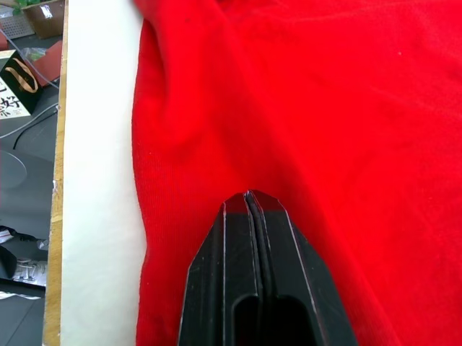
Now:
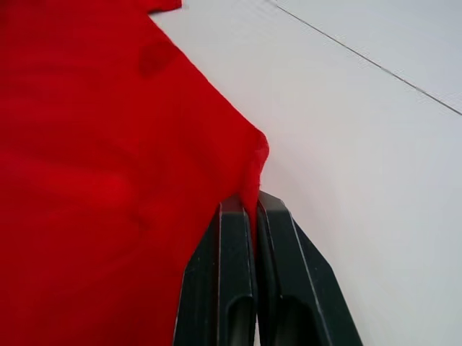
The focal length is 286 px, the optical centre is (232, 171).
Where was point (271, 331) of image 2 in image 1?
on the gripper
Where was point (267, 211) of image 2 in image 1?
on the gripper
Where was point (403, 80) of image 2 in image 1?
out of view
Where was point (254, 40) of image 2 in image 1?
out of view
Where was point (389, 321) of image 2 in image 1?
out of view
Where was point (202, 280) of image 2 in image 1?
on the gripper
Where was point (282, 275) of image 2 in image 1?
on the gripper
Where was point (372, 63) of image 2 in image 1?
out of view
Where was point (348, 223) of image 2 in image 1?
out of view
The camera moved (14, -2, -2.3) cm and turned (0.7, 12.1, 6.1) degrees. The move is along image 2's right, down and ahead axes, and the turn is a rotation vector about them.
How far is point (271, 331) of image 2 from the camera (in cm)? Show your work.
Same point in image 1: it moves with the camera, so can't triangulate
Depth by eye ≈ 6.0 cm
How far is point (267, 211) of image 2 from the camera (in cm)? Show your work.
Same point in image 1: it moves with the camera, so can't triangulate
Depth by eye ≈ 7.2 cm
